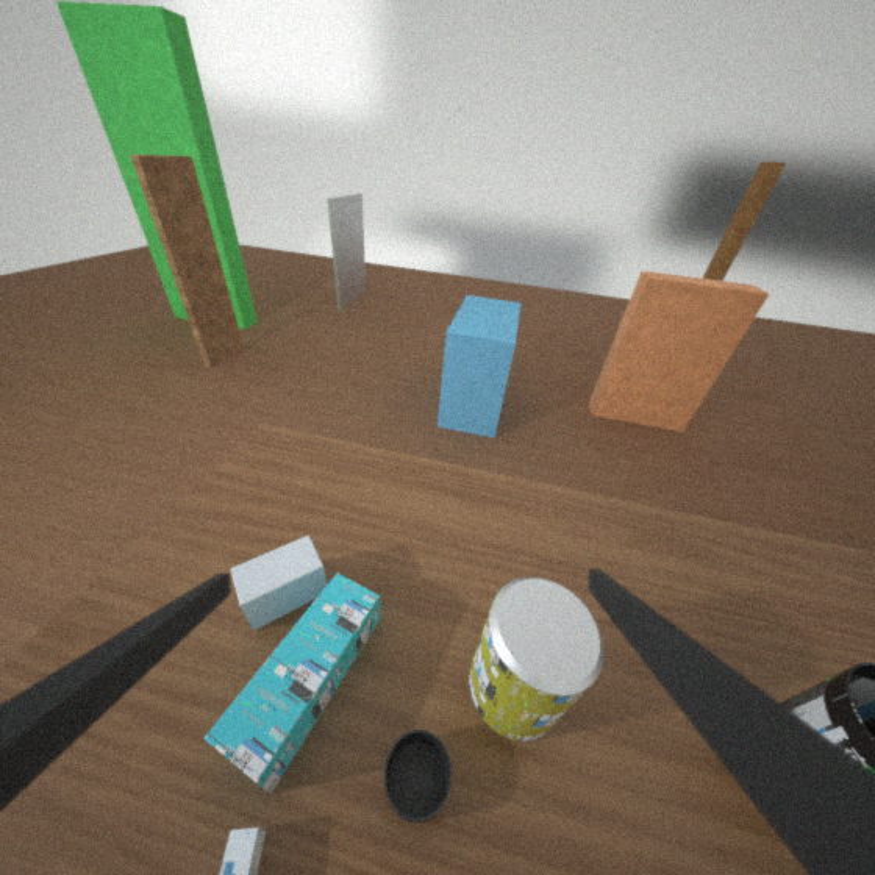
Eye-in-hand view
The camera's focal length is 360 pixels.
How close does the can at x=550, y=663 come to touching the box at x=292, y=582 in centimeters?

around 14.9 cm

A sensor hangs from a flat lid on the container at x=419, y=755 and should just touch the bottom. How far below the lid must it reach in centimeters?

around 2.1 cm

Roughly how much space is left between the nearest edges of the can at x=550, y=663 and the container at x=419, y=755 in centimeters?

around 3.8 cm

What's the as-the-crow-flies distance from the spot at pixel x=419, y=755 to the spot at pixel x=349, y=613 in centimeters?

around 11.0 cm

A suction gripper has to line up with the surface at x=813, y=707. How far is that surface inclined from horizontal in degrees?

around 89°

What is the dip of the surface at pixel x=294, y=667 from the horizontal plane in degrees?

around 0°

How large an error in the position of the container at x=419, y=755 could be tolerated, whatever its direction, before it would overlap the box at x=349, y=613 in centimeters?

around 6.1 cm

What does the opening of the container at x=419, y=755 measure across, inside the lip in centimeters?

around 4.2 cm

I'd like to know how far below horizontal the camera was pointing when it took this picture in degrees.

around 38°

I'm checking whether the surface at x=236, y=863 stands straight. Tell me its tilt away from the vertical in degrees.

around 90°

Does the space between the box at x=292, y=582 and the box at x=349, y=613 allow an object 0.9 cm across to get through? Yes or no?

yes

